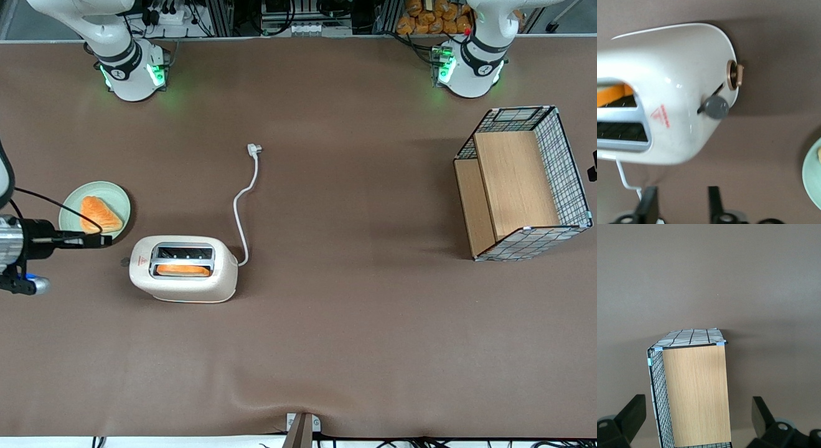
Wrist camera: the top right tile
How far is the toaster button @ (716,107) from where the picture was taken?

22.2 cm.

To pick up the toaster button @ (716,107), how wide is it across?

2.4 cm.

